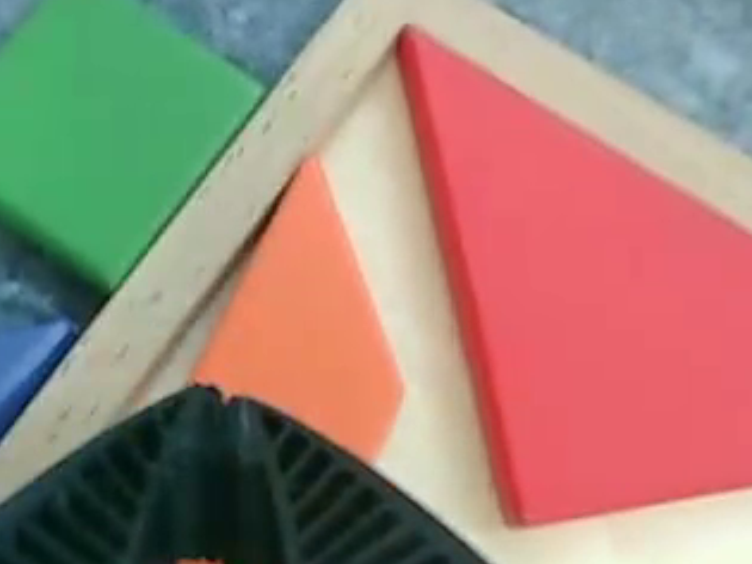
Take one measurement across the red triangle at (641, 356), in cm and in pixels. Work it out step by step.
Physical size ≈ 4.6 cm
Endpoints: (543, 522), (724, 218)
Size in the image = √((724 − 543)² + (522 − 218)²) = 354 px
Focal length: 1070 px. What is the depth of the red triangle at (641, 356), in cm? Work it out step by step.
Distance from the camera = focal length × physical size ÷ size in the image = 1070 × 4.6 ÷ 354 = 13.9 cm
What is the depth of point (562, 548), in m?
0.14
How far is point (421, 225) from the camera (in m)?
0.15
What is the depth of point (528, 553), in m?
0.14
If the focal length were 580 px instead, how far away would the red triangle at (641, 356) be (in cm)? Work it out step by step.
Distance from the camera = focal length × physical size ÷ size in the image = 580 × 4.6 ÷ 354 = 7.5 cm
